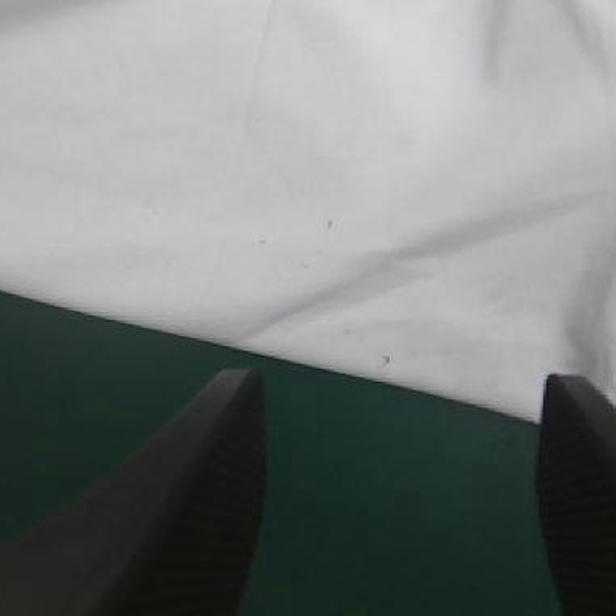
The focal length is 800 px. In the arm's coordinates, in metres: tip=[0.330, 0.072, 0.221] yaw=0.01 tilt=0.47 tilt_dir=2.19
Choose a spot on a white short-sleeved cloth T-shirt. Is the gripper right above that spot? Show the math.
White short-sleeved cloth T-shirt: pixel (388, 126)
Spot straight below the gripper: (517, 329)
Error right in the image ≈ -0.043 m
Error up in the image ≈ 0.065 m
Image right, in the arm's axes = (cos(yaw), sin(yaw)) = (cos(0.01), sin(0.01)) = (1.000, 0.010)
Image up, in the arm's axes = (-sin(yaw), cos(yaw)) = (-0.010, 1.000)
Move = error right · image right + error up · image up = -0.043 · (1.000, 0.010) + 0.065 · (-0.010, 1.000) = (-0.044, 0.065) m
New position = tip + move = (0.330, 0.072) + (-0.044, 0.065) = (0.286, 0.137) m
Distance to move = √((-0.044)² + 0.065²) = 0.078 m
Lined up (within 0.02 m)? 0.078 ≥ 0.02, so no
